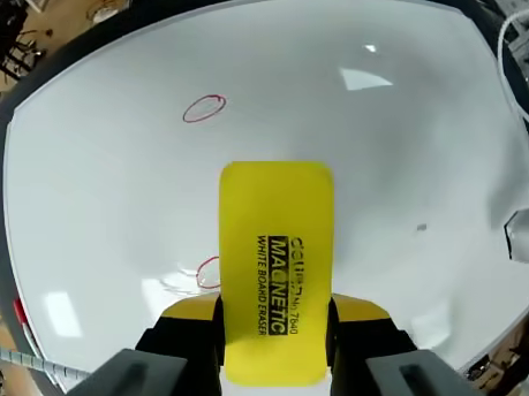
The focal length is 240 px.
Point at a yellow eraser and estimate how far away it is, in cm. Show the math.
Position in the image: (276, 204)
Endpoints: (220, 273), (330, 273)
Size in pixels = 330 - 220 = 110 px
Physical size ~ 4.5 cm
Distance = focal length * physical size / size in pixels = 240 * 4.5 / 110 = 9.8 cm
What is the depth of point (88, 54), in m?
0.229
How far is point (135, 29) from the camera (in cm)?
23.4
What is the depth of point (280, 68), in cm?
23.0
